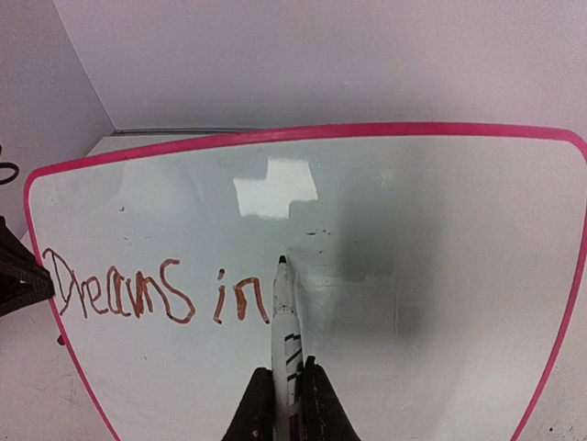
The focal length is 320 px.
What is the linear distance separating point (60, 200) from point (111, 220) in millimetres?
46

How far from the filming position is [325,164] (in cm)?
13.9

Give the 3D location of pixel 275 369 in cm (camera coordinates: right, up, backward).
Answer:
(-0.3, -4.4, -8.8)

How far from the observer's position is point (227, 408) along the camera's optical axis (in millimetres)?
190

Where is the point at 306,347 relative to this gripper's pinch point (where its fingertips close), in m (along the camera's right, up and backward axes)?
(0.009, -0.019, -0.073)

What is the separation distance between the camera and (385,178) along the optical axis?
136 mm

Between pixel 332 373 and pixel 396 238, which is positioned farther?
pixel 332 373

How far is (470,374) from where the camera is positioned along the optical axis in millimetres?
156

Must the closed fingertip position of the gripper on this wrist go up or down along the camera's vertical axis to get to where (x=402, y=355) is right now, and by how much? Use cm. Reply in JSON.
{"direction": "down", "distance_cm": 2.3}

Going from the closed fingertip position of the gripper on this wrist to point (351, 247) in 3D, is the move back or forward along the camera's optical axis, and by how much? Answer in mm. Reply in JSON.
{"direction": "forward", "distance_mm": 54}

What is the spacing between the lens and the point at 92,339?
0.20 meters

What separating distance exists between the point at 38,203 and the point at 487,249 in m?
0.28

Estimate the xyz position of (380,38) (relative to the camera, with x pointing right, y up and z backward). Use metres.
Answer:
(0.141, 0.277, -0.408)

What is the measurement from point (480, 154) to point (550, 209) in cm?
5.5

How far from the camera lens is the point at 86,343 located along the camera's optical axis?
199 millimetres

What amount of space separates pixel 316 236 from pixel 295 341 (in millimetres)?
62

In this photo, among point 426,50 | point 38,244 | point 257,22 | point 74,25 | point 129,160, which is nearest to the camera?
point 129,160

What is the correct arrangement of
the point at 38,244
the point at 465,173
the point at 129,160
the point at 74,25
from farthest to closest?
the point at 74,25 → the point at 38,244 → the point at 129,160 → the point at 465,173

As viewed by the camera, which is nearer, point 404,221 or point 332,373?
point 404,221

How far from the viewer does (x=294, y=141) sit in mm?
137

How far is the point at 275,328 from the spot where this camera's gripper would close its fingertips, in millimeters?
19

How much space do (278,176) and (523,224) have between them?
127 millimetres

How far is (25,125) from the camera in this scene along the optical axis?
535mm

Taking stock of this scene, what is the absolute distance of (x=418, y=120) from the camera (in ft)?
1.64

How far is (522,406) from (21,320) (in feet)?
2.22

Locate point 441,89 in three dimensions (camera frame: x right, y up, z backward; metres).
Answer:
(0.248, 0.213, -0.436)

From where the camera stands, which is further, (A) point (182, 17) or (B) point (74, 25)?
(B) point (74, 25)
